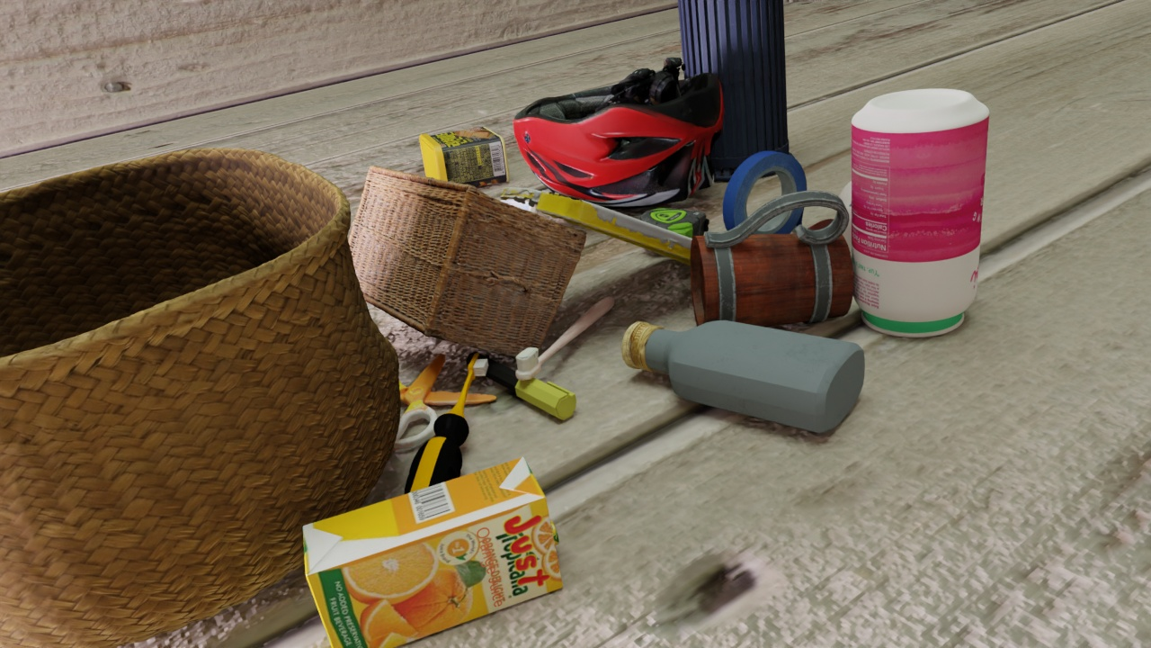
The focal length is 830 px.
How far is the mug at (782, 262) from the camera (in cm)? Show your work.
Edges: (690, 258), (852, 258)
Actual size ≈ 12.4 cm
Size in pixels = 852 - 690 = 162 px
Depth = focal length · actual size / size in pixels = 830 · 12.4 / 162 = 63.5 cm
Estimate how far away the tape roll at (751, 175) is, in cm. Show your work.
Edges: (725, 189), (807, 189)
Actual size ≈ 7.9 cm
Size in pixels = 807 - 725 = 82 px
Depth = focal length · actual size / size in pixels = 830 · 7.9 / 82 = 80.0 cm
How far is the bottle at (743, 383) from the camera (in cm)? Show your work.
Edges: (622, 350), (860, 393)
Actual size ≈ 16.5 cm
Size in pixels = √((860 - 622)² + (393 - 350)²) = 242 px
Depth = focal length · actual size / size in pixels = 830 · 16.5 / 242 = 56.6 cm
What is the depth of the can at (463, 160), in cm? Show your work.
Edges: (422, 157), (506, 157)
Actual size ≈ 12.3 cm
Size in pixels = 506 - 422 = 84 px
Depth = focal length · actual size / size in pixels = 830 · 12.3 / 84 = 121.5 cm
